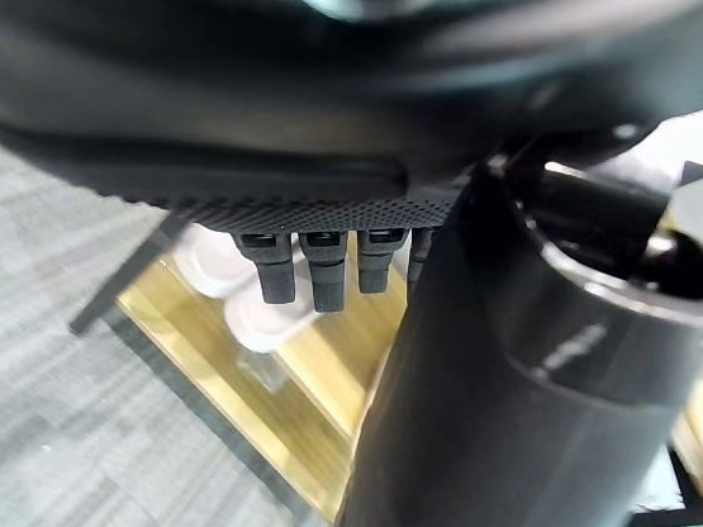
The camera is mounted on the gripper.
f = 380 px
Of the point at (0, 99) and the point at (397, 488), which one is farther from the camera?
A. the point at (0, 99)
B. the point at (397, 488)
B. the point at (397, 488)
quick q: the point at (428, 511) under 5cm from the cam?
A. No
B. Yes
A. No
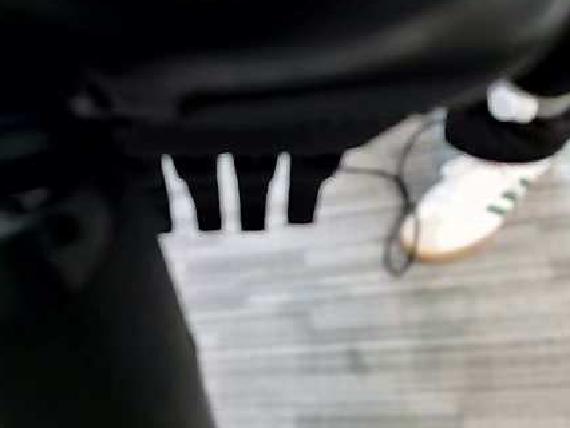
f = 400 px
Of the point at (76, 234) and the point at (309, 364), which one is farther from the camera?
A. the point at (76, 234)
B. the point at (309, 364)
B. the point at (309, 364)
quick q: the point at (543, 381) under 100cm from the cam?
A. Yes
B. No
A. Yes
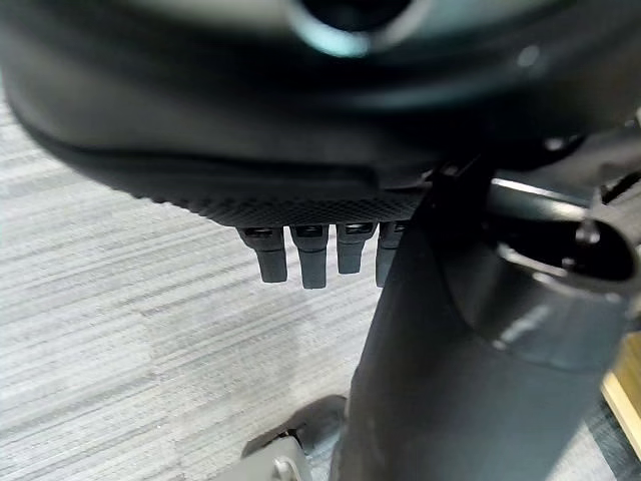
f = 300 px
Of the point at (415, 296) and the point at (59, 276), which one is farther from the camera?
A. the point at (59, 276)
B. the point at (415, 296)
A. the point at (59, 276)
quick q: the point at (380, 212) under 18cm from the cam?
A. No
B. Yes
B. Yes
